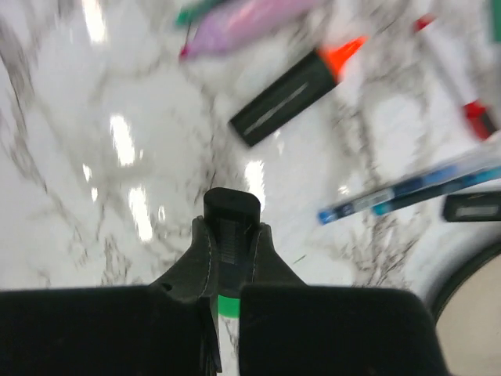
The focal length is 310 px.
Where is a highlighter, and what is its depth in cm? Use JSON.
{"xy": [314, 76], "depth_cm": 18.8}
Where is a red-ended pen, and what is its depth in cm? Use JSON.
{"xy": [446, 56], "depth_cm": 20.8}
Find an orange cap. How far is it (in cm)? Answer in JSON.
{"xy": [334, 59], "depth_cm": 18.9}
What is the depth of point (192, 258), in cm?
9.9
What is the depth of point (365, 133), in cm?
22.2
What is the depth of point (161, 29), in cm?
18.2
